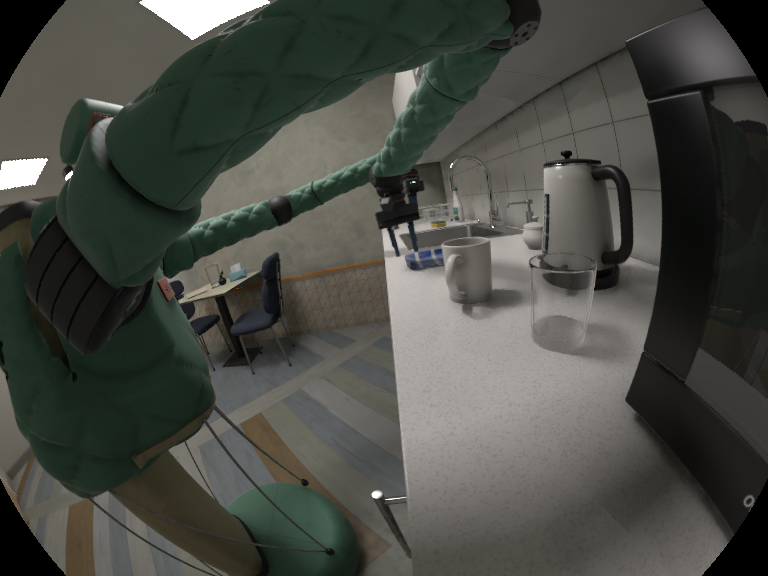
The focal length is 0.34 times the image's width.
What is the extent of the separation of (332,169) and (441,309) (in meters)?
2.080

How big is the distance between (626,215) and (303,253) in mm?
2357

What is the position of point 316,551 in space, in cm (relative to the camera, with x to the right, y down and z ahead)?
(-19.0, 74.2, 43.7)

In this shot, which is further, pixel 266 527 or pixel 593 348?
pixel 266 527

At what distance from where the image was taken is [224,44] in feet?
0.279

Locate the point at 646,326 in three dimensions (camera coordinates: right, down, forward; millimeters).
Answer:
(338, 50, 207)

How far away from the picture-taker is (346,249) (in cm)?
231.6

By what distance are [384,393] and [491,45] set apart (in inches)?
64.63

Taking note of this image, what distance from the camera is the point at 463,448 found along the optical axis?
0.521 feet

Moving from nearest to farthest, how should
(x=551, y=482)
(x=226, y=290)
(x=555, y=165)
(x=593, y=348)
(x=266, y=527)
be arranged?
(x=551, y=482), (x=593, y=348), (x=555, y=165), (x=266, y=527), (x=226, y=290)

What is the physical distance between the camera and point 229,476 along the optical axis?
3.093 feet

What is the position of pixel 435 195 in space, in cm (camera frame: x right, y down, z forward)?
(46.0, -82.6, 217.8)

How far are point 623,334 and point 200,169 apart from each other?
1.457 feet

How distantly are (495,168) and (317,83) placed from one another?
4.040 feet

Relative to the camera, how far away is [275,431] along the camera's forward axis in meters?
1.290

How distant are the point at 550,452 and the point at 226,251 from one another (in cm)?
280.8

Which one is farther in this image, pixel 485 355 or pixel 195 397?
pixel 195 397

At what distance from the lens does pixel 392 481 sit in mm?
915

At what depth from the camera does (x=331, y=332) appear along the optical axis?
2.510 metres

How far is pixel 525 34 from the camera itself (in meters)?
0.157

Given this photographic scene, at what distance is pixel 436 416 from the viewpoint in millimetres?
197

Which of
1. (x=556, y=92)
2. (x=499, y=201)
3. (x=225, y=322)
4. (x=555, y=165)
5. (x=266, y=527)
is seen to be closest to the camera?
(x=555, y=165)
